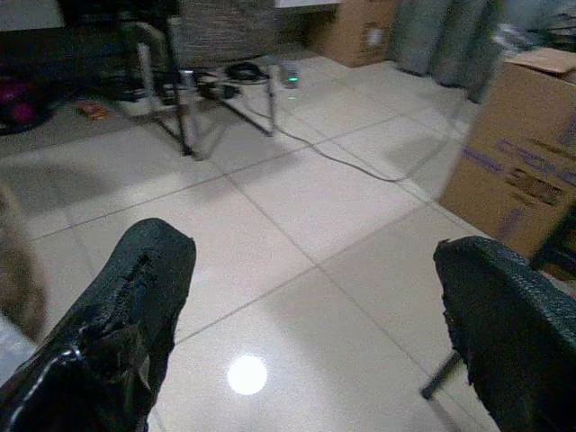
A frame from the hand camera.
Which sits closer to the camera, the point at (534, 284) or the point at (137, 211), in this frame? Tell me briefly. The point at (534, 284), I think.
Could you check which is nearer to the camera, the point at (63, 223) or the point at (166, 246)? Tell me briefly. Should be the point at (166, 246).
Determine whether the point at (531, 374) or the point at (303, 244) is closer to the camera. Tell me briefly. That would be the point at (531, 374).
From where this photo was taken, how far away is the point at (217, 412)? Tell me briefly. Around 78cm.
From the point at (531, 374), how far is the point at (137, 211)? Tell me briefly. Just about 128cm.
